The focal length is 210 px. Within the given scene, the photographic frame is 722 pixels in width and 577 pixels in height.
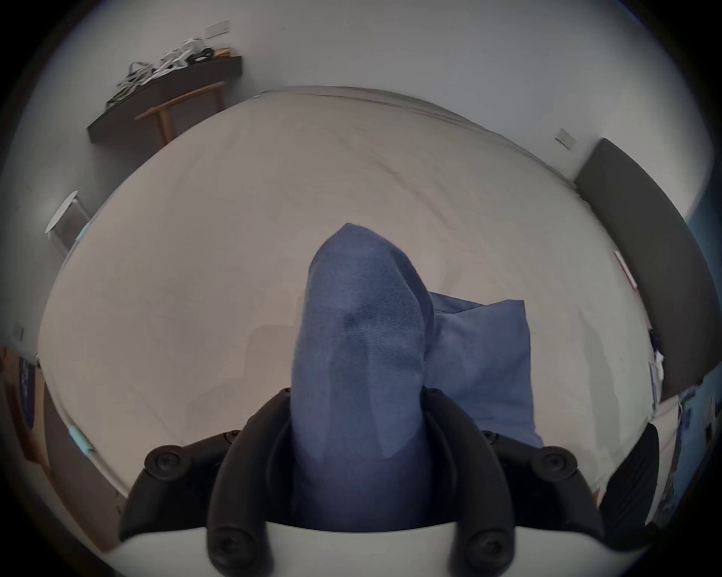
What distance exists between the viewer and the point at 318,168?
0.293 metres

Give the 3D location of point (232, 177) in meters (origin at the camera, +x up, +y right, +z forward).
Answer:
(0.172, -0.197, 0.259)

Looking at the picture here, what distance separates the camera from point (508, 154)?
0.620 m

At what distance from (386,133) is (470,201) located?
0.920 ft

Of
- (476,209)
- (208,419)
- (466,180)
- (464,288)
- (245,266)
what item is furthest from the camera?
(466,180)

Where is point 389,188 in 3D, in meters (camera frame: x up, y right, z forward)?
(0.148, 0.041, 0.289)

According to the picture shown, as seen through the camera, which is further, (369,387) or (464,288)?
(464,288)

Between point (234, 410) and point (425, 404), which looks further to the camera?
point (234, 410)

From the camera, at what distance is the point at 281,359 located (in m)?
0.151

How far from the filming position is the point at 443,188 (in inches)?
12.64

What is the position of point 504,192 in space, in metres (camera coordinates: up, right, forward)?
(0.219, 0.324, 0.382)

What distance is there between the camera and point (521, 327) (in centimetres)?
18.7

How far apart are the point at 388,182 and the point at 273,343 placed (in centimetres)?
27.2

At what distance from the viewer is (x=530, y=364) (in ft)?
0.567

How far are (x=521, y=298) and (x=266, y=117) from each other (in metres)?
0.709

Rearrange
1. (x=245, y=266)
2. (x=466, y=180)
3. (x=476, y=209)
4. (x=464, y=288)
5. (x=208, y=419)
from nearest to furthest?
(x=208, y=419)
(x=245, y=266)
(x=464, y=288)
(x=476, y=209)
(x=466, y=180)

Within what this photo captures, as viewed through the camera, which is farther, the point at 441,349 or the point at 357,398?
the point at 441,349

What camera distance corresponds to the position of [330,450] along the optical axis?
0.063 metres

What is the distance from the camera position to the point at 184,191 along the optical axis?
233 millimetres

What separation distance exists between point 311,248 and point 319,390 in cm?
15.9

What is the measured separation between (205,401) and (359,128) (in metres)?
0.580

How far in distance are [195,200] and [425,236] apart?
31.8 centimetres

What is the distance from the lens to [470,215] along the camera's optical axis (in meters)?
0.294
